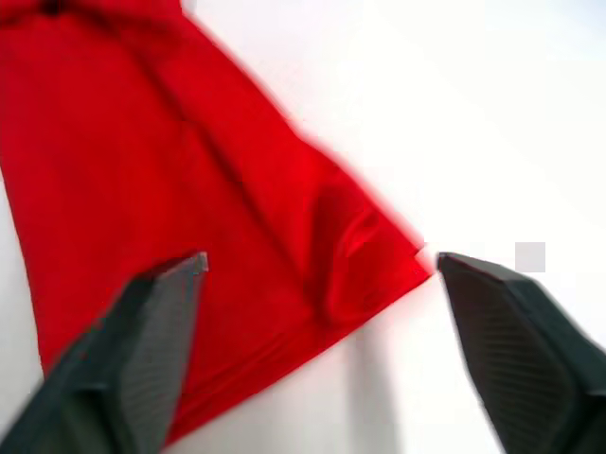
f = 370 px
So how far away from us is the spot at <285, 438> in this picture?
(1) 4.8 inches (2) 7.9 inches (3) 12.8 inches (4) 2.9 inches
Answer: 1
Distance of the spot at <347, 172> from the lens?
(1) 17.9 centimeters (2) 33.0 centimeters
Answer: 1
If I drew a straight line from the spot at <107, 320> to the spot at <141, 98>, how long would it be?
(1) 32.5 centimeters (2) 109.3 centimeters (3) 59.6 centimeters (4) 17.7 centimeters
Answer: 4
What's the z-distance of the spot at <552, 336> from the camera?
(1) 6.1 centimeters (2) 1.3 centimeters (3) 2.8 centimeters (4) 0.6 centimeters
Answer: 1
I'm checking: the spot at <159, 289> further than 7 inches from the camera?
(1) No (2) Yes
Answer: 1
